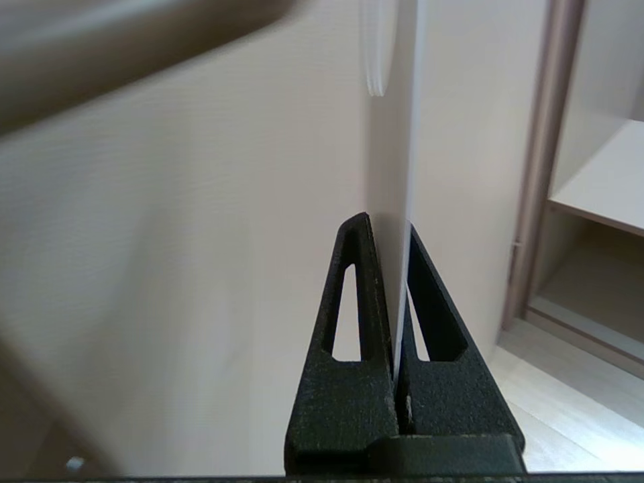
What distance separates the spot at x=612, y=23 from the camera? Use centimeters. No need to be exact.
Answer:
Roughly 80 cm.
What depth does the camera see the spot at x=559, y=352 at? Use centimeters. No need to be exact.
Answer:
Roughly 109 cm.
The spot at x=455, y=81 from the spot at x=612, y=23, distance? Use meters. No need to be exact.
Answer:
Roughly 0.61 m.
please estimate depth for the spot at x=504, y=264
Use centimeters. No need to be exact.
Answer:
Roughly 93 cm.
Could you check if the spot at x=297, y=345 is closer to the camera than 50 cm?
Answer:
Yes.
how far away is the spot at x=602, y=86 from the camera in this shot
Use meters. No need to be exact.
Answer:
Roughly 0.89 m.
